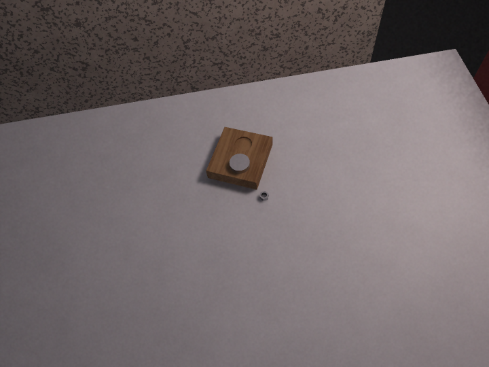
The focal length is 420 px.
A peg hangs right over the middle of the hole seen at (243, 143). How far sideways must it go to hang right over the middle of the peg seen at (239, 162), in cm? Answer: 4.1cm
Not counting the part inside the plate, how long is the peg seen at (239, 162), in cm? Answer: 0.9cm
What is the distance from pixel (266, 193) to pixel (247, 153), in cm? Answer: 7.2cm
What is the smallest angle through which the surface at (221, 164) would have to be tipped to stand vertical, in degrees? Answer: 90 degrees
